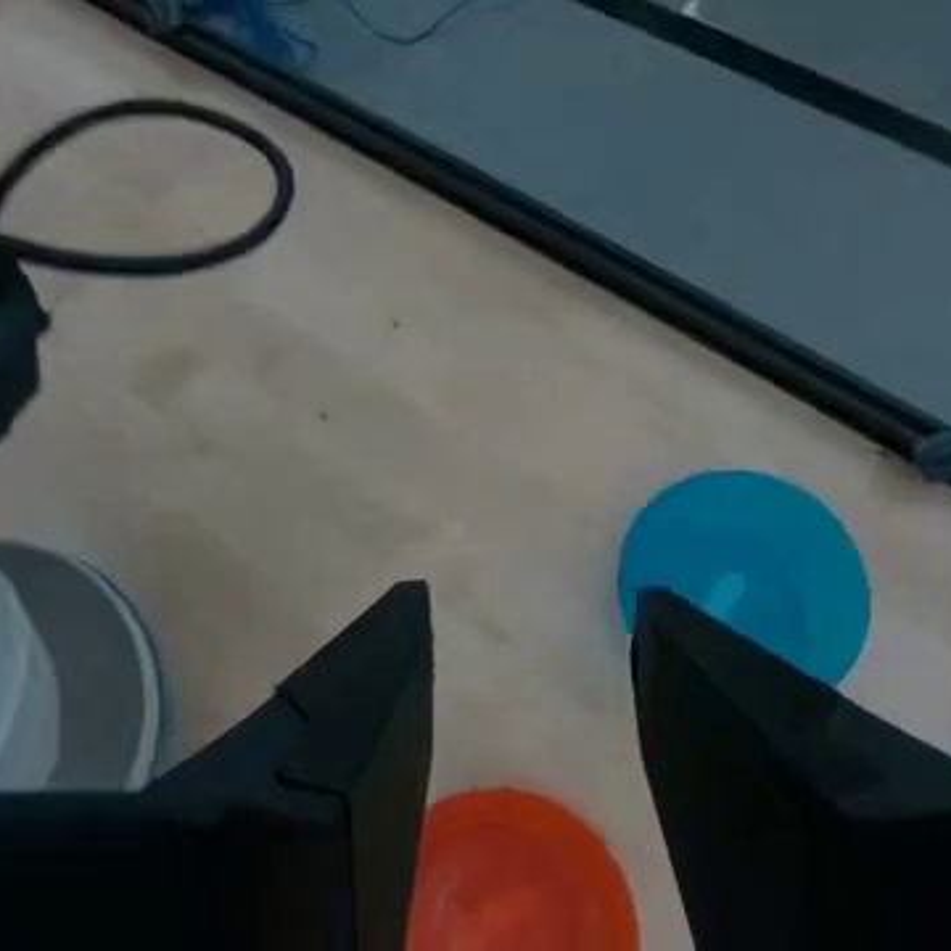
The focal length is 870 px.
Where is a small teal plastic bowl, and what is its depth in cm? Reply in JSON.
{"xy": [738, 540], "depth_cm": 44.9}
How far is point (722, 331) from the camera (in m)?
0.497
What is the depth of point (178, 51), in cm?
59.2
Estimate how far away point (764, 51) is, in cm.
150.7
